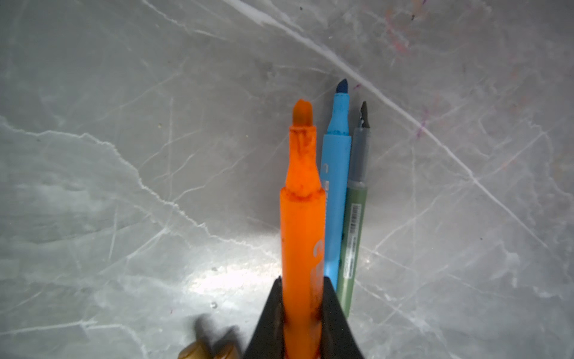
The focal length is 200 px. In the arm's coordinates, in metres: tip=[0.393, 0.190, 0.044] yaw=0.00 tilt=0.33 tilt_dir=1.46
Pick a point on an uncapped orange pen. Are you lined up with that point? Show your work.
Uncapped orange pen: at (302, 202)
Where the gripper would land: (297, 288)
Offset right in the picture: about 0.001 m
Offset up in the picture: about 0.047 m
Picture right, in the arm's axes = (cos(yaw), sin(yaw)) = (cos(0.00), sin(0.00)) = (1.000, 0.000)
Picture up, in the arm's axes = (-sin(yaw), cos(yaw)) = (0.000, 1.000)
Move = offset right * picture right + offset up * picture up = 0.001 * (1.000, 0.000) + 0.047 * (0.000, 1.000) = (0.001, 0.047) m
Target = tip + move = (0.393, 0.190) + (0.001, 0.047) = (0.394, 0.237) m
Distance to move = sqrt(0.001^2 + 0.047^2) = 0.047 m
Lined up (within 0.02 m)? 0.047 >= 0.02, so no
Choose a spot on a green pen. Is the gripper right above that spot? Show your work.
Green pen: at (353, 217)
Where the gripper would land: (297, 288)
Offset right in the picture: about 0.031 m
Offset up in the picture: about 0.025 m
Picture right, in the arm's axes = (cos(yaw), sin(yaw)) = (cos(0.00), sin(0.00)) = (1.000, 0.000)
Picture up, in the arm's axes = (-sin(yaw), cos(yaw)) = (0.000, 1.000)
Move = offset right * picture right + offset up * picture up = 0.031 * (1.000, 0.000) + 0.025 * (0.000, 1.000) = (0.031, 0.025) m
Target = tip + move = (0.393, 0.190) + (0.031, 0.025) = (0.424, 0.215) m
Distance to move = sqrt(0.031^2 + 0.025^2) = 0.040 m
Lined up (within 0.02 m)? 0.040 >= 0.02, so no
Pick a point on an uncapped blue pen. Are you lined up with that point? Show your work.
Uncapped blue pen: at (335, 186)
Where the gripper would land: (297, 288)
Offset right in the picture: about 0.020 m
Offset up in the picture: about 0.042 m
Picture right, in the arm's axes = (cos(yaw), sin(yaw)) = (cos(0.00), sin(0.00)) = (1.000, 0.000)
Picture up, in the arm's axes = (-sin(yaw), cos(yaw)) = (0.000, 1.000)
Move = offset right * picture right + offset up * picture up = 0.020 * (1.000, 0.000) + 0.042 * (0.000, 1.000) = (0.020, 0.042) m
Target = tip + move = (0.393, 0.190) + (0.020, 0.042) = (0.413, 0.232) m
Distance to move = sqrt(0.020^2 + 0.042^2) = 0.047 m
Lined up (within 0.02 m)? 0.047 >= 0.02, so no
